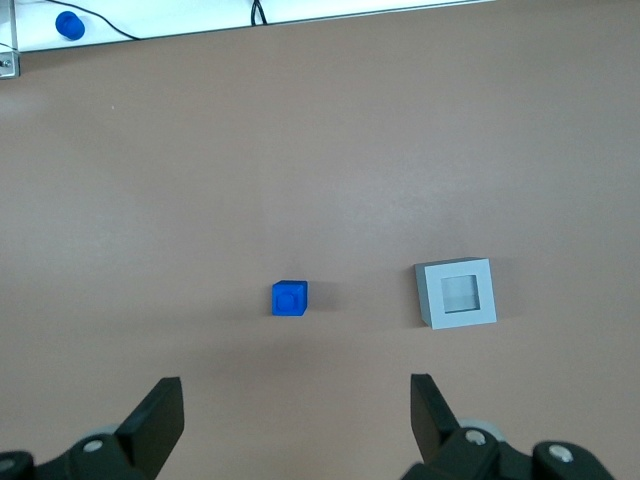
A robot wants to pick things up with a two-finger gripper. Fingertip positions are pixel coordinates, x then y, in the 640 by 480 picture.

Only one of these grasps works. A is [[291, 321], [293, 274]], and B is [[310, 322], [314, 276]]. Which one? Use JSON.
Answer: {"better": "A", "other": "slips"}

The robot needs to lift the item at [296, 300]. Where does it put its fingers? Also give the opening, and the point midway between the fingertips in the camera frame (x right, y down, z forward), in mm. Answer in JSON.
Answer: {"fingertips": [[268, 298], [310, 298]], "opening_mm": 65, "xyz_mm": [-53, 89, 593]}

